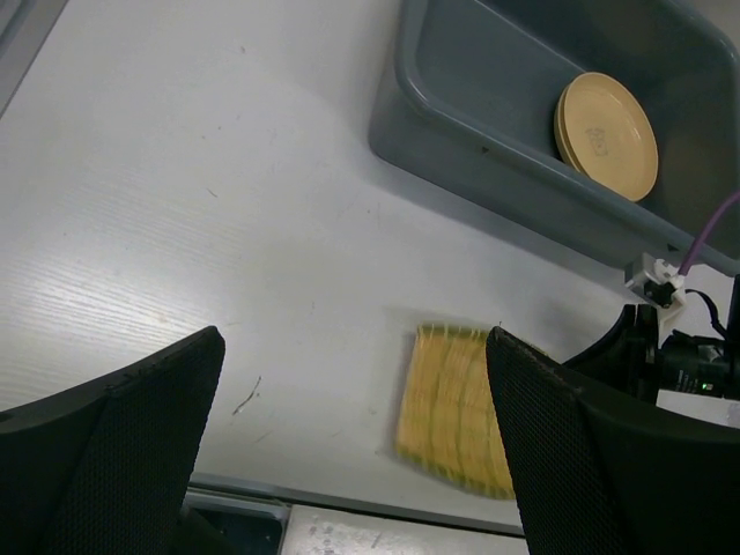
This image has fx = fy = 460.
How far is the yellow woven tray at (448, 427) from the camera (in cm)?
47.7
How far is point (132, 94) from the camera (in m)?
0.421
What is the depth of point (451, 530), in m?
0.454
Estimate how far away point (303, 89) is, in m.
0.499
